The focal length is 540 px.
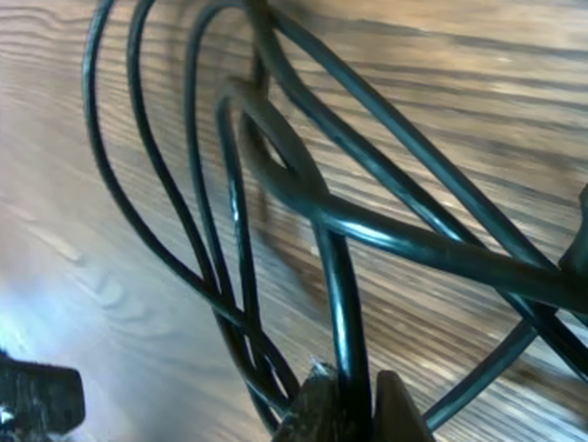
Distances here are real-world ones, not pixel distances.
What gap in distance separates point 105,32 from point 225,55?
3.94 inches

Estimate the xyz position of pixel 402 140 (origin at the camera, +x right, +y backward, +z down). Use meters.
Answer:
(0.026, -0.128, -0.019)

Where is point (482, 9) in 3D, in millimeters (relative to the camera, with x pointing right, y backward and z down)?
(40, -109, -45)

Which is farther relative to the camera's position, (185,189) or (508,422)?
(185,189)

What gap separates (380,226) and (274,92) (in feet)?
0.33

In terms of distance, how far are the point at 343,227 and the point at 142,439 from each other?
35.6cm

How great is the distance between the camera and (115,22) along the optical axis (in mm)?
249

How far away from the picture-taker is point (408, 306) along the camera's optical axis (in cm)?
15.1

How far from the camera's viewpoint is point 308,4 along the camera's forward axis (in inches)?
5.89

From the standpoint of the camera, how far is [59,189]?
1.259ft

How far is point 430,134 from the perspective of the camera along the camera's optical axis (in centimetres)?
12.9

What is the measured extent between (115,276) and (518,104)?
28.4 centimetres

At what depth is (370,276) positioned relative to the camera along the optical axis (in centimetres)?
16.0

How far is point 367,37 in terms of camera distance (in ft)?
0.45

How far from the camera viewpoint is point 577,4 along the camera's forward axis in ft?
0.31

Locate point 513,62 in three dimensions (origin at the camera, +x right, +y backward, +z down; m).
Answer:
(0.046, -0.106, -0.033)

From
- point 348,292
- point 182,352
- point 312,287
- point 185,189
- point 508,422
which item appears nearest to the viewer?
point 348,292

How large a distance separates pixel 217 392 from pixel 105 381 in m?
0.18

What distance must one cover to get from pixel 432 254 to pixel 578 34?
0.05 metres

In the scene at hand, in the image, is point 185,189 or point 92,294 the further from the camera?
point 92,294

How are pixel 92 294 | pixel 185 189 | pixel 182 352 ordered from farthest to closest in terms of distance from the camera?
pixel 92 294, pixel 182 352, pixel 185 189

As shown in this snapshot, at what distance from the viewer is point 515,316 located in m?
0.12

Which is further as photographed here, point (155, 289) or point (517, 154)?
point (155, 289)
